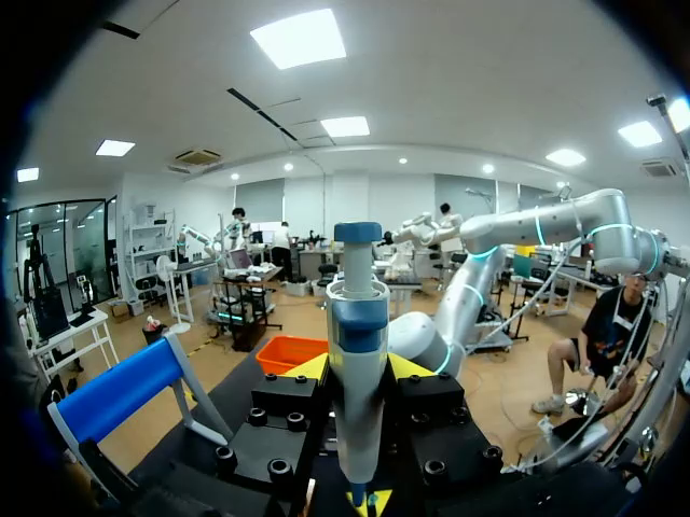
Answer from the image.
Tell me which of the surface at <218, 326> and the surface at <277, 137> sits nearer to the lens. the surface at <218, 326>
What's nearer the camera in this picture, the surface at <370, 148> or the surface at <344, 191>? the surface at <370, 148>
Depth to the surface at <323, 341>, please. 0.68 m
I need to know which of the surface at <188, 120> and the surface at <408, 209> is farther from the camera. the surface at <408, 209>
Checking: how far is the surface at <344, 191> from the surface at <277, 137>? 2.39 m
